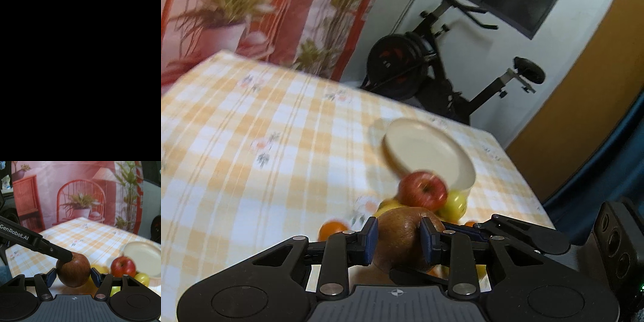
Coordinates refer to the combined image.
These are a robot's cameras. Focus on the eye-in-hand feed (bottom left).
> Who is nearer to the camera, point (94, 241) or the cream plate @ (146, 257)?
The cream plate @ (146, 257) is the nearer one.
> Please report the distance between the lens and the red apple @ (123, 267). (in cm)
About 18.8 cm from the camera.
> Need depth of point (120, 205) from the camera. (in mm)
It's about 779 mm away.
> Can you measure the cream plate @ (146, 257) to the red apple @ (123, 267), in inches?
They're about 6.6 in apart.
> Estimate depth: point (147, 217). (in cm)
Close to 118.0 cm.
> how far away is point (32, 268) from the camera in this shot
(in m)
Maybe 0.258 m.
